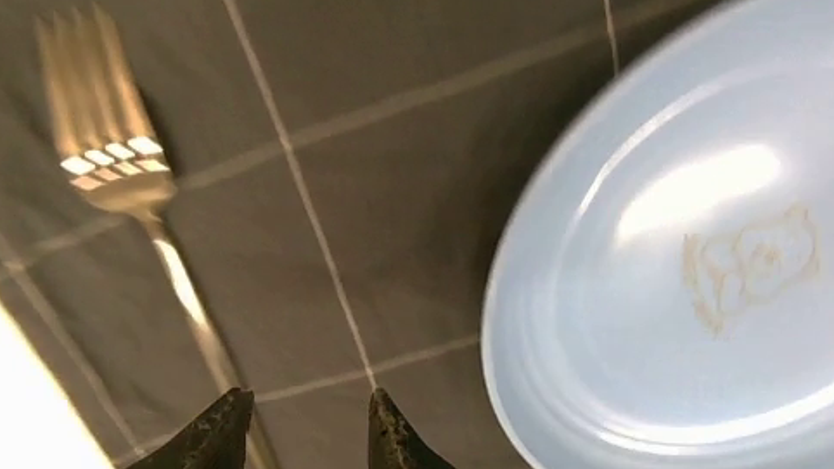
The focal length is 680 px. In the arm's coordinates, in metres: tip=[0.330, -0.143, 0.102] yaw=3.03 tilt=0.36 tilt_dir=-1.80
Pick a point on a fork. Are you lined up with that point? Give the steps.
Fork: at (123, 179)
Going straight down, the gripper lands at: (302, 240)
Error right in the image ≈ -0.055 m
Error up in the image ≈ 0.023 m
Image right, in the arm's axes = (cos(yaw), sin(yaw)) = (cos(3.03), sin(3.03)) = (-0.994, 0.111)
Image up, in the arm's axes = (-sin(yaw), cos(yaw)) = (-0.111, -0.994)
Move = error right · image right + error up · image up = -0.055 · (-0.994, 0.111) + 0.023 · (-0.111, -0.994) = (0.052, -0.029) m
Target = tip + move = (0.330, -0.143) + (0.052, -0.029) = (0.382, -0.172) m
Length of the move = √(0.052² + (-0.029)²) = 0.060 m
Lined up (within 0.02 m)? 0.060 ≥ 0.02, so no
